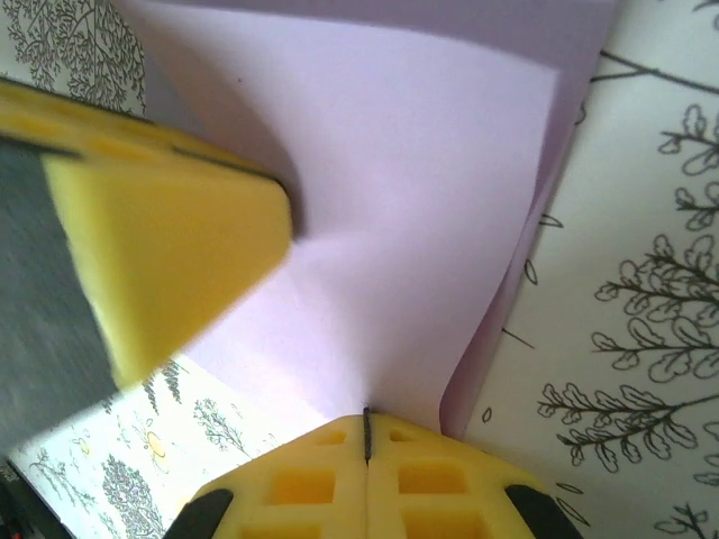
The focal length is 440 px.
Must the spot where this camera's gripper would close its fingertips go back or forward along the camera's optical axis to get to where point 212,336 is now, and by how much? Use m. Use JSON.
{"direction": "forward", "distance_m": 0.026}

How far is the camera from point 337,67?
7.5cm

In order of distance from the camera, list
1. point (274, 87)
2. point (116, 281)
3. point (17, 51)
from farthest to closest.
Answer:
point (17, 51)
point (274, 87)
point (116, 281)

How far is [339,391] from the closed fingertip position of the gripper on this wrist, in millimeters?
11

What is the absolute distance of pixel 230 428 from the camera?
0.420 feet

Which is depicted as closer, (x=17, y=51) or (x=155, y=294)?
(x=155, y=294)

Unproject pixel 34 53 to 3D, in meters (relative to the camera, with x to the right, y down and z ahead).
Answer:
(-0.101, -0.067, 0.134)

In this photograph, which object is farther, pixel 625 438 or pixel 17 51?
pixel 17 51

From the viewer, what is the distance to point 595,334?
0.06 meters

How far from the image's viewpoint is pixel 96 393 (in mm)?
65

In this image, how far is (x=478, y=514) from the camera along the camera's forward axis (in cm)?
5.7

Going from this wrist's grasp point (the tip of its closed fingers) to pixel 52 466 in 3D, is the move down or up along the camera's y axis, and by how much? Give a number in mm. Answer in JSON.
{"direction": "down", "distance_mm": 83}

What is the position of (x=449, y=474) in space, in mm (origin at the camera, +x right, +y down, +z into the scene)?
(14, 33, 71)

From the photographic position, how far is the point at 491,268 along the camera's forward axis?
0.225ft

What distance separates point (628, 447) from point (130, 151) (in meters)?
0.09

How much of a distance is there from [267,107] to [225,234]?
30mm

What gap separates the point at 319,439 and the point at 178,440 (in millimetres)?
97

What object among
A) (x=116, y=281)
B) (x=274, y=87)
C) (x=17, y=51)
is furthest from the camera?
(x=17, y=51)

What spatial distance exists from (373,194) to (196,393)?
3.65 inches

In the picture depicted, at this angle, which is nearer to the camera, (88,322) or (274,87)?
(88,322)

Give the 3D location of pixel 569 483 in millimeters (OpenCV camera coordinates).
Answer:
(34, 35, 71)

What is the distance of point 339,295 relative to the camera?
3.49 inches

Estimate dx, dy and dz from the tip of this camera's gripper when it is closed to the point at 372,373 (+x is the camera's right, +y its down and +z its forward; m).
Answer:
(0.001, -0.014, -0.004)

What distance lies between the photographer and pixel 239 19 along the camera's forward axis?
0.08m

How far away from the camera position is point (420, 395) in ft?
0.28

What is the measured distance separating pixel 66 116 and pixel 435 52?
0.07 metres

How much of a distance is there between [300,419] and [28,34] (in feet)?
0.46
